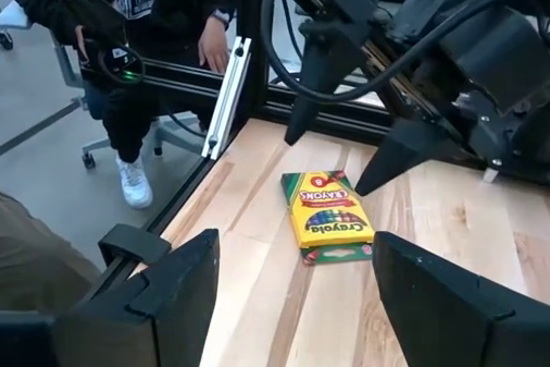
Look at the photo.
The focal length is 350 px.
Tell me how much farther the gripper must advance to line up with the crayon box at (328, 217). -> Approximately 0.21 meters.
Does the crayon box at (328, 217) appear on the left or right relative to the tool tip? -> I'm going with right.
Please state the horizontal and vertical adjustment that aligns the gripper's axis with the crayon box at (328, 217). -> You'd move 0.05 meters to the right and 0.09 meters down.
